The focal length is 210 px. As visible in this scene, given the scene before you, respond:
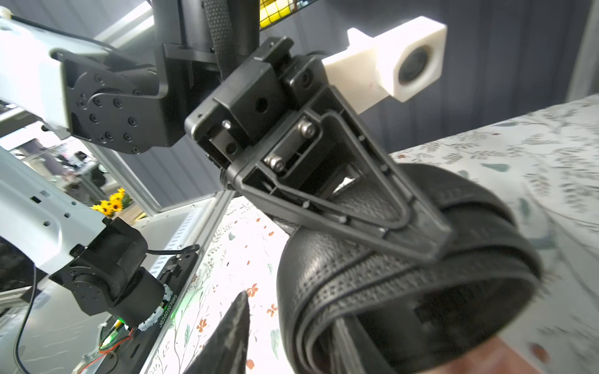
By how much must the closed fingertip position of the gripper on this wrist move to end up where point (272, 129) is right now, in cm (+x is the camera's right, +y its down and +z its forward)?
(-1.0, -7.6, 1.2)

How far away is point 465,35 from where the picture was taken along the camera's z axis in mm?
348

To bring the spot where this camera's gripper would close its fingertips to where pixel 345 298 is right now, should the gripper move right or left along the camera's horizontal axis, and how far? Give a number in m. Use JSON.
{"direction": "right", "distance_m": 0.019}

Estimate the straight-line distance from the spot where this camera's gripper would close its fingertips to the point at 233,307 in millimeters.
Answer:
27

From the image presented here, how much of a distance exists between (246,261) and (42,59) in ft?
1.007

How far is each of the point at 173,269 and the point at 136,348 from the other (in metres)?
0.112

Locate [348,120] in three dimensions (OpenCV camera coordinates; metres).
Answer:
(0.028, -0.028, 0.102)

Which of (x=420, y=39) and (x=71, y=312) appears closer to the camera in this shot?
(x=420, y=39)

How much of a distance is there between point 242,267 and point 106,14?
1.685 ft

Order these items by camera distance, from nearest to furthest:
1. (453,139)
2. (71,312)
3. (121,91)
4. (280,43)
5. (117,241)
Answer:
(280,43) → (121,91) → (117,241) → (453,139) → (71,312)

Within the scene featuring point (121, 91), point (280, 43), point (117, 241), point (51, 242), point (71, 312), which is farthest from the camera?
point (71, 312)

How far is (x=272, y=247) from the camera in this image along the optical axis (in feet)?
1.166

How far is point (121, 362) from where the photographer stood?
27.8 cm

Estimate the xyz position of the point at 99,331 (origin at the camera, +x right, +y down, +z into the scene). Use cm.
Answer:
(-31.9, 23.1, 34.9)

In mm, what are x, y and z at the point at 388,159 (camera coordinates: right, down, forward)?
(42, -9, 89)

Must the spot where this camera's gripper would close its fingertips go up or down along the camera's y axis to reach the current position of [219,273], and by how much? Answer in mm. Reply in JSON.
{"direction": "down", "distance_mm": 92}

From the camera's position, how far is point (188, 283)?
0.362 meters

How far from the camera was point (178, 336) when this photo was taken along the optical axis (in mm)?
288

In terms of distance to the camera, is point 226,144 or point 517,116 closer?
point 226,144

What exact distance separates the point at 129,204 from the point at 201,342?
22.20 inches

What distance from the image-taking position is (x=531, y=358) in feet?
0.509

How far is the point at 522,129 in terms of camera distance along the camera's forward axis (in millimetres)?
343

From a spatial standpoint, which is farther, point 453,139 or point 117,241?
point 453,139

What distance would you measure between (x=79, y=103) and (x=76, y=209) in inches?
5.68

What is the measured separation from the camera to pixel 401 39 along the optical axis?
120 millimetres

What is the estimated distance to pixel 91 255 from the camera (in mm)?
244

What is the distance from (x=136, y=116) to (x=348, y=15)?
359 millimetres
